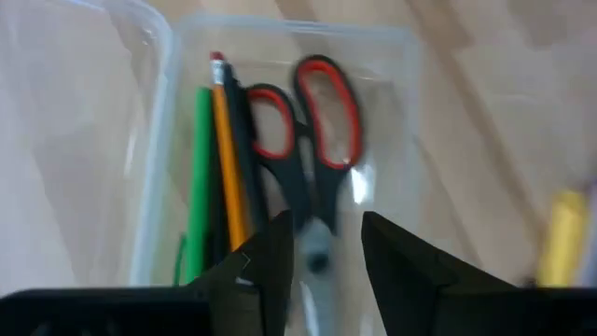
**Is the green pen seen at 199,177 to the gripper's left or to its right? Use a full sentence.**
Aligning the TCP with the green pen seen at 199,177 requires a shift to the left.

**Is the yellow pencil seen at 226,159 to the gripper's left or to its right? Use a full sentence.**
Aligning the TCP with the yellow pencil seen at 226,159 requires a shift to the left.

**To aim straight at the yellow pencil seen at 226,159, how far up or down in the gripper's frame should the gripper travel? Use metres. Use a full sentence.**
The end-effector-frame vertical offset from the gripper line to the yellow pencil seen at 226,159 comes out to 0.004 metres up.

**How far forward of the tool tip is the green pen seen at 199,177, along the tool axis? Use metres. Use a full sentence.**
The approach depth from the fingertips to the green pen seen at 199,177 is about 0.063 metres.

